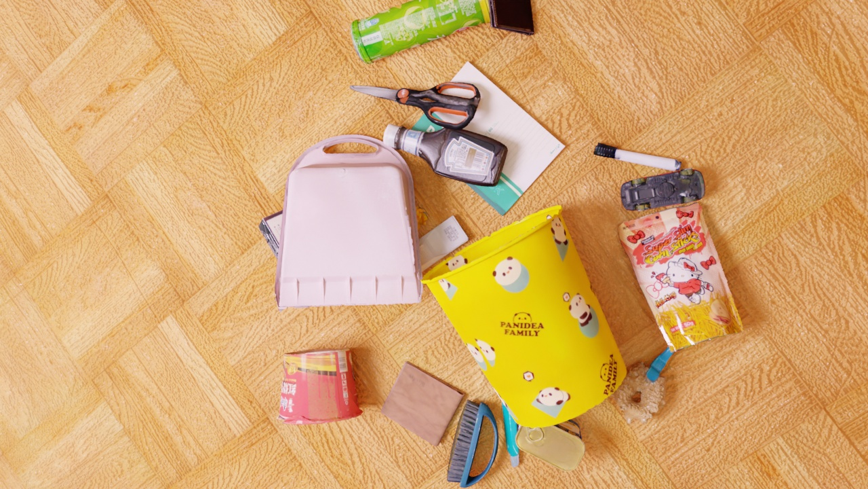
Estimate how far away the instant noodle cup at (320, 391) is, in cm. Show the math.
Edges: (278, 411), (362, 411)
Physical size parallel to the image plane ≈ 13.7 cm
Apparent size = 362 - 278 = 84 px
Focal length ≈ 620 px
Distance from the camera = focal length * physical size / apparent size = 620 * 13.7 / 84 = 101.1 cm
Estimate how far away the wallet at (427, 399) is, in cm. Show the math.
Edges: (392, 387), (450, 420)
Physical size parallel to the image plane ≈ 11.2 cm
Apparent size = sqrt((450 - 392)^2 + (420 - 387)^2) = 67 px
Distance from the camera = focal length * physical size / apparent size = 620 * 11.2 / 67 = 103.6 cm
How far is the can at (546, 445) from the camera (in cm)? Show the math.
Edges: (517, 445), (585, 445)
Physical size parallel to the image plane ≈ 10.6 cm
Apparent size = 585 - 517 = 68 px
Distance from the camera = focal length * physical size / apparent size = 620 * 10.6 / 68 = 96.6 cm
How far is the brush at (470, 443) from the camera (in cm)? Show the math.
Edges: (483, 402), (462, 487)
Physical size parallel to the image plane ≈ 14.2 cm
Apparent size = sqrt((483 - 462)^2 + (487 - 402)^2) = 88 px
Distance from the camera = focal length * physical size / apparent size = 620 * 14.2 / 88 = 100.0 cm
